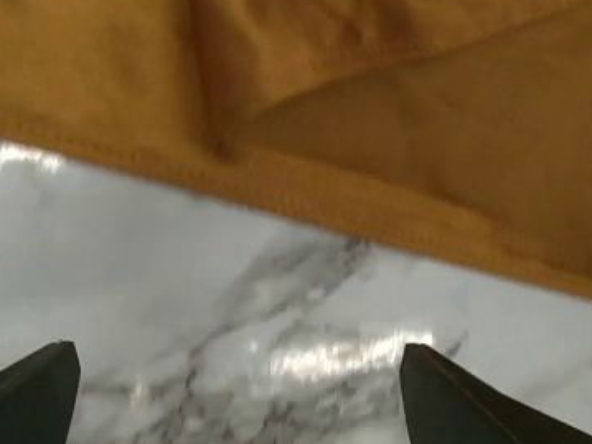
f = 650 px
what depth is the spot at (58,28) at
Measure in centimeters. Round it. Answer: roughly 18 cm
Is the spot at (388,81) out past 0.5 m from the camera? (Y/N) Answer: N
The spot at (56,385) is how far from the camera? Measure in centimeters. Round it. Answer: roughly 13 cm
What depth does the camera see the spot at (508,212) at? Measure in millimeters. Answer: roughly 231 mm
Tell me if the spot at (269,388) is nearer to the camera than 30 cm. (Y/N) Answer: Y
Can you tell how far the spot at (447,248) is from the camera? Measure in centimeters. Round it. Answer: roughly 23 cm
